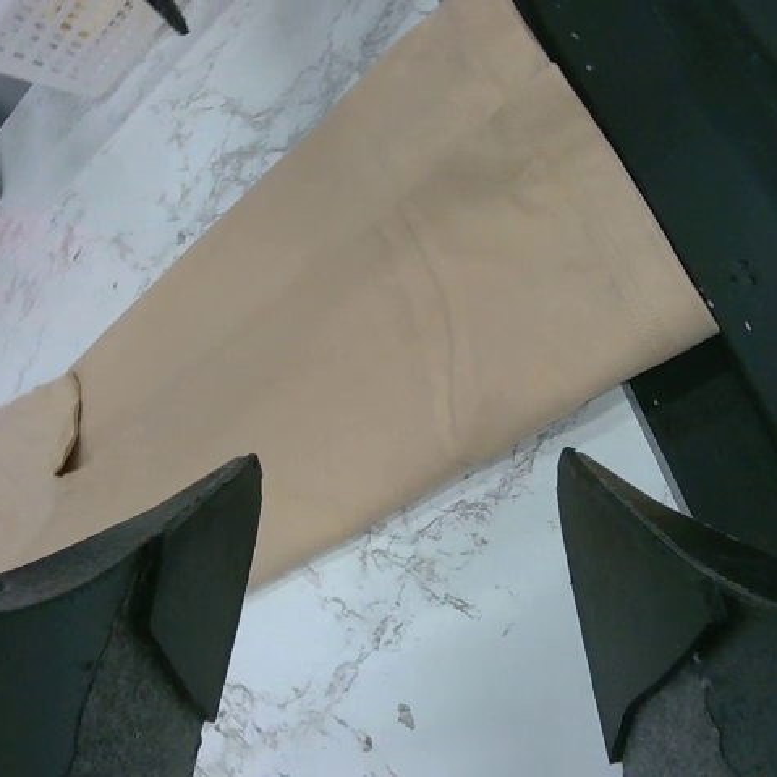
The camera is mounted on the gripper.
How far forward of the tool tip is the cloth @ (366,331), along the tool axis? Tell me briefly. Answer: Roughly 142 millimeters.
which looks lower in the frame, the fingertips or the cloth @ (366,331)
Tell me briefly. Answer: In the frame, the fingertips appear lower than the cloth @ (366,331).
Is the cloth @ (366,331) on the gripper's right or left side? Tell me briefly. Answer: The answer is left.
